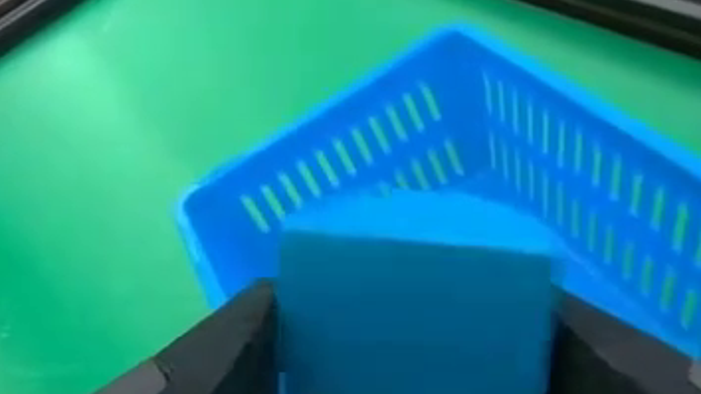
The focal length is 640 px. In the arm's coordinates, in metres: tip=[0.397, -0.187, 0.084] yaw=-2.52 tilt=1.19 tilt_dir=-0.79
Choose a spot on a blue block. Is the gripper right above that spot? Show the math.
Blue block: at (418, 331)
Where the gripper would land: (393, 302)
Error right in the picture ≈ 0.007 m
Error up in the picture ≈ -0.016 m
Picture right, in the arm's axes = (cos(yaw), sin(yaw)) = (cos(-2.52), sin(-2.52)) = (-0.813, -0.582)
Picture up, in the arm's axes = (-sin(yaw), cos(yaw)) = (0.582, -0.813)
Move = error right × picture right + error up × picture up = 0.007 × (-0.813, -0.582) + (-0.016) × (0.582, -0.813) = (-0.015, 0.009) m
Goal = tip + move = (0.397, -0.187) + (-0.015, 0.009) = (0.382, -0.178) m
Length of the move = √((-0.015)² + 0.009²) = 0.017 m
Lined up (within 0.02 m)? 0.017 < 0.02, so yes
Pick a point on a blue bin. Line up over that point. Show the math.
Blue bin: at (666, 232)
Where the gripper would land: (393, 302)
Error right in the picture ≈ 0.057 m
Error up in the picture ≈ 0.042 m
Picture right, in the arm's axes = (cos(yaw), sin(yaw)) = (cos(-2.52), sin(-2.52)) = (-0.813, -0.582)
Picture up, in the arm's axes = (-sin(yaw), cos(yaw)) = (0.582, -0.813)
Move = error right × picture right + error up × picture up = 0.057 × (-0.813, -0.582) + 0.042 × (0.582, -0.813) = (-0.022, -0.067) m
Goal = tip + move = (0.397, -0.187) + (-0.022, -0.067) = (0.375, -0.254) m
Length of the move = √((-0.022)² + (-0.067)²) = 0.071 m
Lined up already (within 0.02 m)? 0.071 ≥ 0.02, so no
